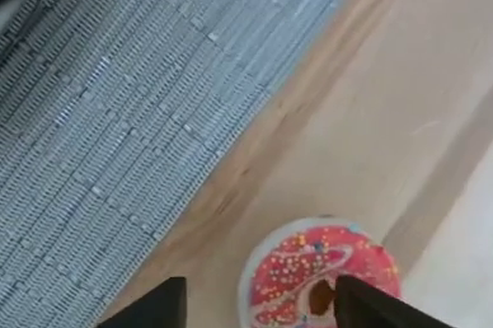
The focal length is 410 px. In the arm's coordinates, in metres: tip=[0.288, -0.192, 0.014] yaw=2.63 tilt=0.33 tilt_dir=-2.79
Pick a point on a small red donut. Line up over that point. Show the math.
Small red donut: at (317, 298)
Going straight down, the gripper lands at: (260, 293)
Gap right in the picture ≈ 0.016 m
Gap up in the picture ≈ -0.001 m
Picture right, in the arm's axes = (cos(yaw), sin(yaw)) = (cos(2.63), sin(2.63)) = (-0.872, 0.490)
Picture up, in the arm's axes = (-sin(yaw), cos(yaw)) = (-0.490, -0.872)
Move = gap right × picture right + gap up × picture up = 0.016 × (-0.872, 0.490) + (-0.001) × (-0.490, -0.872) = (-0.013, 0.009) m
Goal = tip + move = (0.288, -0.192) + (-0.013, 0.009) = (0.275, -0.183) m
Length of the move = √((-0.013)² + 0.009²) = 0.016 m
Already lined up (within 0.02 m)? 0.016 < 0.02, so yes
